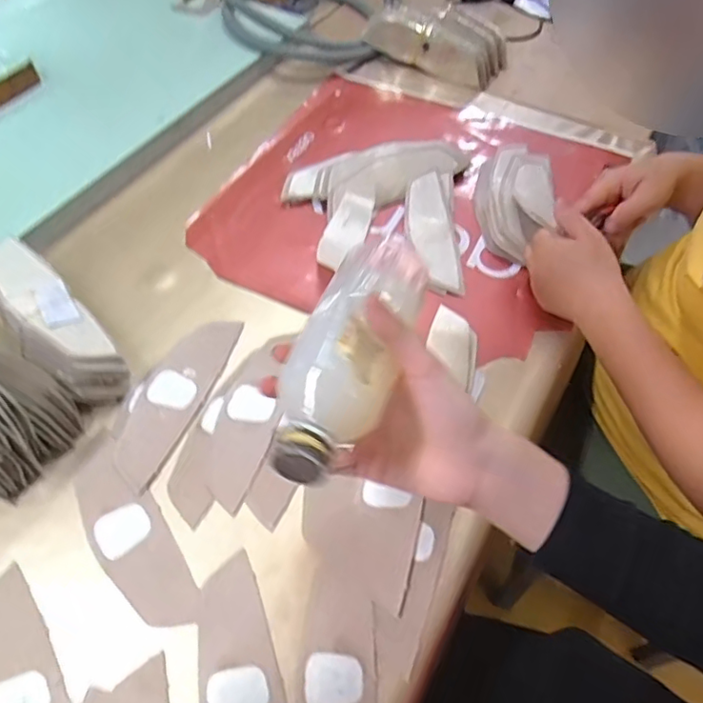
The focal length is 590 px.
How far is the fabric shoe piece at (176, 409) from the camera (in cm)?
52.3
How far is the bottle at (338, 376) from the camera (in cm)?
35.0
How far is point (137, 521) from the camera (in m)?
0.450
